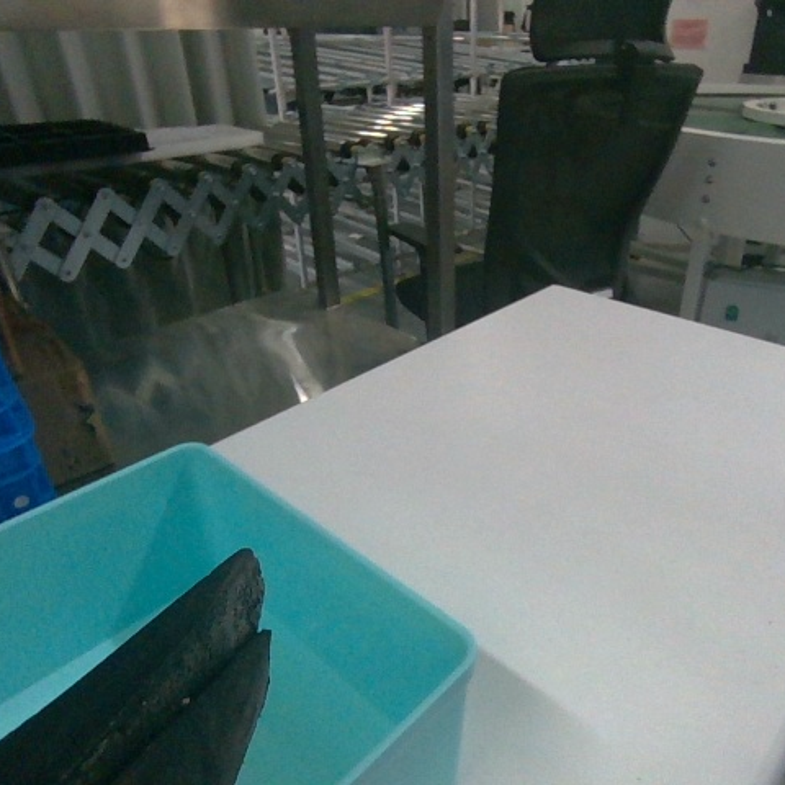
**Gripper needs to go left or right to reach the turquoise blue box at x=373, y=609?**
Left

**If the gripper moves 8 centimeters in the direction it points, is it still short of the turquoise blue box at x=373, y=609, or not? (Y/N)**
Y

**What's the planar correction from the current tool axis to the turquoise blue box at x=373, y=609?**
5.9 centimeters to the left, 17.1 centimeters down

